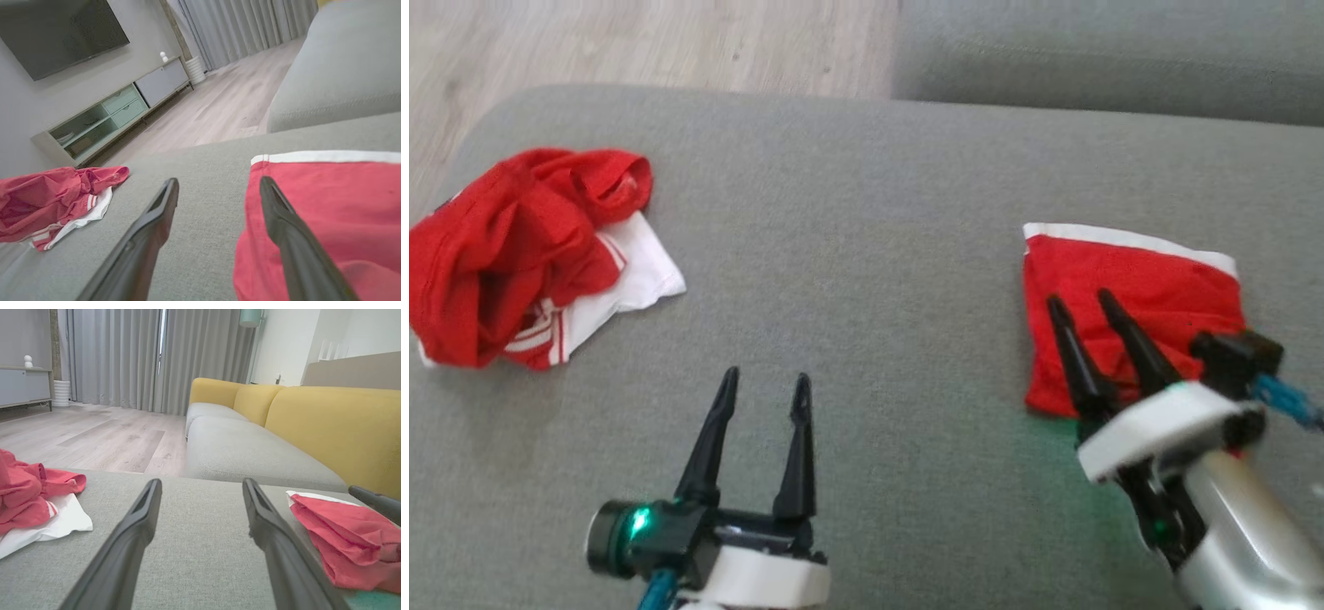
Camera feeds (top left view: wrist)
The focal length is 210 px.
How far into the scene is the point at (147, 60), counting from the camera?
I'd estimate 2.96 meters.

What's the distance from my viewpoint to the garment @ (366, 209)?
Around 0.11 meters.

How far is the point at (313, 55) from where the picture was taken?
Close to 0.68 meters.

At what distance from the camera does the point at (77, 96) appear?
2.22 meters.

